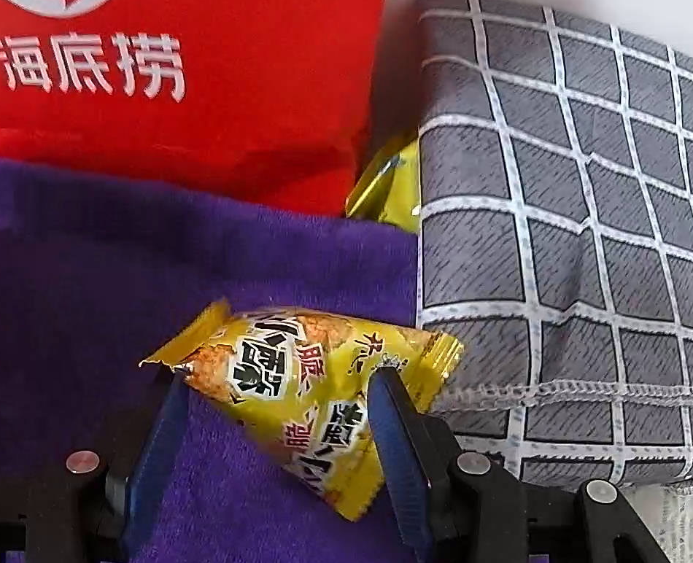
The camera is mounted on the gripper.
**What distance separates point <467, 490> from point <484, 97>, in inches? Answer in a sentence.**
Point <467, 490> and point <484, 97> sit about 6.4in from each other.

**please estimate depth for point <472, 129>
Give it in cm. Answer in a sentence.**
The distance from the camera to point <472, 129> is 16.8cm.

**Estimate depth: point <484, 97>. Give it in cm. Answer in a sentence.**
From where the picture was taken, point <484, 97> is about 17.8cm away.

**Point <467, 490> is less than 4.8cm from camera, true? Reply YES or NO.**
NO

